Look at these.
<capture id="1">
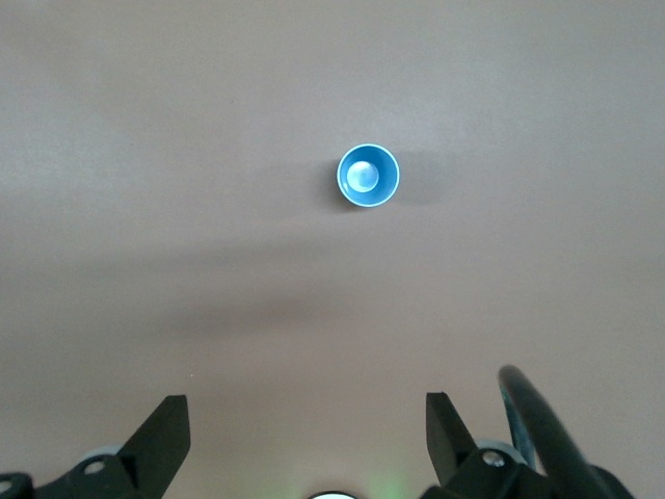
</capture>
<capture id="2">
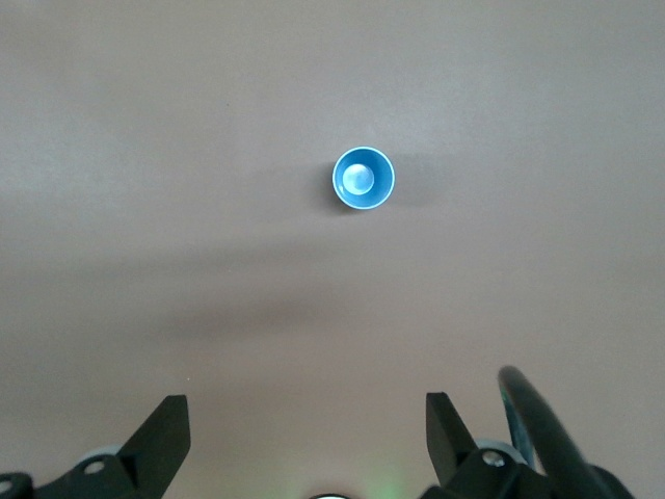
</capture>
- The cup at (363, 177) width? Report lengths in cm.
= 8.7
